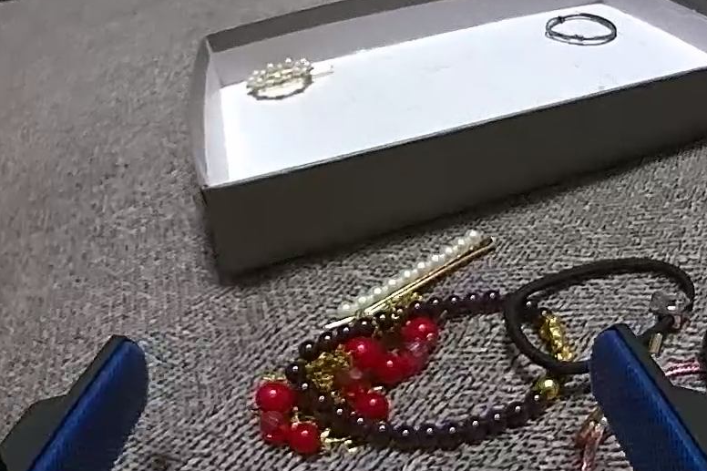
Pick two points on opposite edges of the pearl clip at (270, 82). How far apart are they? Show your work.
True size ≈ 4.3 cm
Endpoints: (246, 90), (314, 70)
Apparent size = √((314 − 246)² + (90 − 70)²) = 71 px
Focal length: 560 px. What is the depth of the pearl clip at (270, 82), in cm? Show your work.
Distance = focal length × true size / apparent size = 560 × 4.3 / 71 = 33.9 cm
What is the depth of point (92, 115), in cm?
32.4
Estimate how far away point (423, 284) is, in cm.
17.3
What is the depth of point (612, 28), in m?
0.337
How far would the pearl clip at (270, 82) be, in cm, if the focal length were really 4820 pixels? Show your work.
Distance = focal length × true size / apparent size = 4820 × 4.3 / 71 = 291.9 cm
